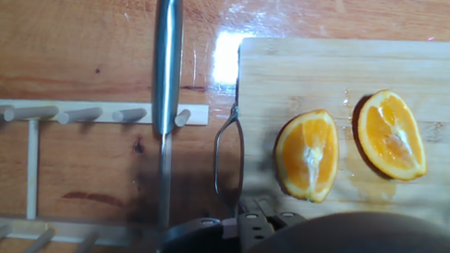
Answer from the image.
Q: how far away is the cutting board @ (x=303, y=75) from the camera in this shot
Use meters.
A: Roughly 0.388 meters.
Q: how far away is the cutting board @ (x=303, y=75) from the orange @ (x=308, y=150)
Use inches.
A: Roughly 2.9 inches.
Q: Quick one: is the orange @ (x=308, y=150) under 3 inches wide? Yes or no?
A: Yes.
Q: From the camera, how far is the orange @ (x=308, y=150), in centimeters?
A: Roughly 35.7 centimeters.
